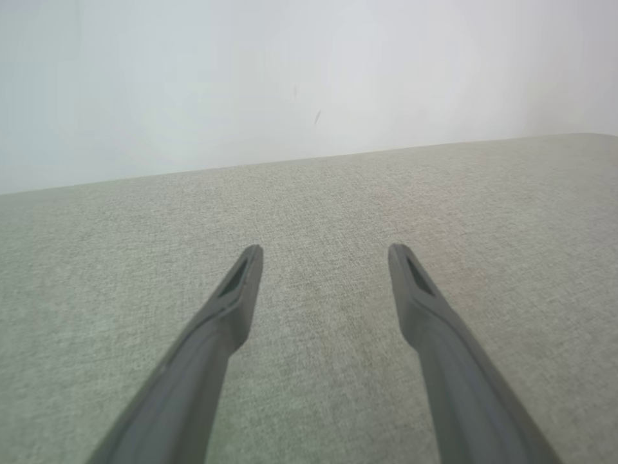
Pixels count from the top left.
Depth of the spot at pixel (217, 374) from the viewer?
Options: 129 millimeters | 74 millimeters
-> 74 millimeters
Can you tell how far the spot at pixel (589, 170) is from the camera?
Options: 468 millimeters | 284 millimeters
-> 284 millimeters
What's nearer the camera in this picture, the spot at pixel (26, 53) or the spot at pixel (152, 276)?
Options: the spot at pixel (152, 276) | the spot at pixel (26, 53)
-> the spot at pixel (152, 276)
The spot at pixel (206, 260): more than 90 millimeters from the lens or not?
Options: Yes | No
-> Yes
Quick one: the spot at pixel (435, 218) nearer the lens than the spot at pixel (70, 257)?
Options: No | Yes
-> No
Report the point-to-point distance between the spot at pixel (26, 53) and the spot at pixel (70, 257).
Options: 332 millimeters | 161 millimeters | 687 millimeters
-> 332 millimeters
